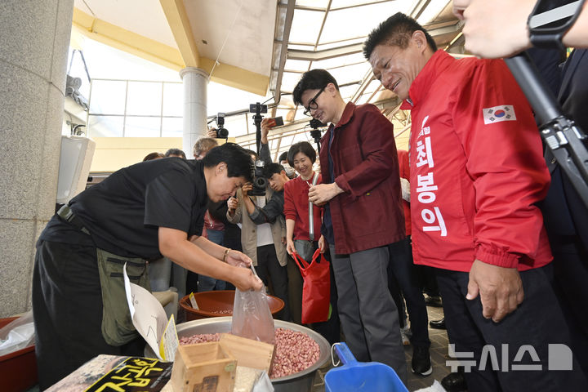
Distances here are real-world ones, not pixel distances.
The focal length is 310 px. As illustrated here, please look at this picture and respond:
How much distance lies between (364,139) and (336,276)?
2.25 feet

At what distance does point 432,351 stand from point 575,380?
1.49 m

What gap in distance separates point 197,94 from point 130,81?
464cm

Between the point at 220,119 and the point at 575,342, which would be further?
the point at 220,119

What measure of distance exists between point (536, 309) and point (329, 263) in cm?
121

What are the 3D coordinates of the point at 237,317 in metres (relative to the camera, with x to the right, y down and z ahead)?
(-0.24, 0.50, 1.28)

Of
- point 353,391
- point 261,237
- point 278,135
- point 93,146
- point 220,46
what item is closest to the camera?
point 353,391

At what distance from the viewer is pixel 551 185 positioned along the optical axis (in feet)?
2.44

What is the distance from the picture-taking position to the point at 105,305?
3.63ft

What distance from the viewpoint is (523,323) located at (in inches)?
27.7

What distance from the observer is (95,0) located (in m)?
4.81

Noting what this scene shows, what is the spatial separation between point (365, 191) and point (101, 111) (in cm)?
963

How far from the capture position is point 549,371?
0.67 metres

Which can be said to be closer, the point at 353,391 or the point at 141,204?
the point at 353,391

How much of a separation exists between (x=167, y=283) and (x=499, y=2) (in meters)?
2.36

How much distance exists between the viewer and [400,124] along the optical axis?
8711 millimetres

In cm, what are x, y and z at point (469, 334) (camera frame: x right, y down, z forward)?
(55, 43, 97)

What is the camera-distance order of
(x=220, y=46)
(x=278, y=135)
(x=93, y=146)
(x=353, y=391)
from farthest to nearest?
(x=278, y=135), (x=220, y=46), (x=93, y=146), (x=353, y=391)

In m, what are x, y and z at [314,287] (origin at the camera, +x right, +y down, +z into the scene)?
(0.12, 0.53, 1.78)

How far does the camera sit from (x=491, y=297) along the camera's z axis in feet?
2.24

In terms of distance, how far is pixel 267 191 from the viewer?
2.61 meters

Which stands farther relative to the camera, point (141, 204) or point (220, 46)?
point (220, 46)

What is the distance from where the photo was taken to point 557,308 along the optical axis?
0.70 meters
